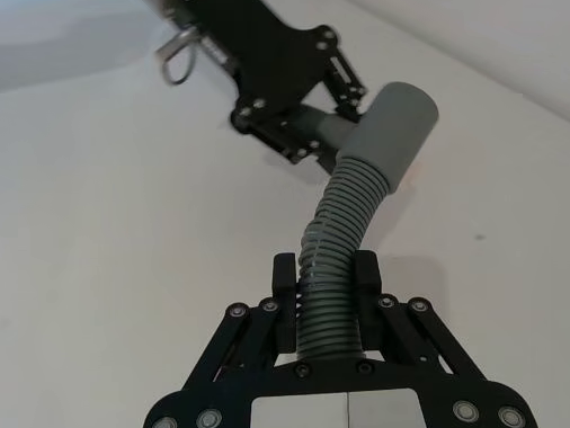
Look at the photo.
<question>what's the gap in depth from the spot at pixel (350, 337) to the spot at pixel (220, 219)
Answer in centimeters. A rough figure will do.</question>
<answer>18</answer>
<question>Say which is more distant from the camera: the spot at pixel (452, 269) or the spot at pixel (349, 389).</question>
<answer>spot at pixel (452, 269)</answer>
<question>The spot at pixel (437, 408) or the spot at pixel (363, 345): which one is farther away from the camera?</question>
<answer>spot at pixel (363, 345)</answer>
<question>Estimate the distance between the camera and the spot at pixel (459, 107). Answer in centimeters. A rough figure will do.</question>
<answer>36</answer>
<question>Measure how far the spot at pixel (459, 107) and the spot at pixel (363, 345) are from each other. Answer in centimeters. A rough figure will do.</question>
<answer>28</answer>
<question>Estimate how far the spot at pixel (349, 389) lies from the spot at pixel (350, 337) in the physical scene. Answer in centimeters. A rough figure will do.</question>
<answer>4</answer>
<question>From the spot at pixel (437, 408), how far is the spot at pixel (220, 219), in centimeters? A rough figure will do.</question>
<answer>24</answer>
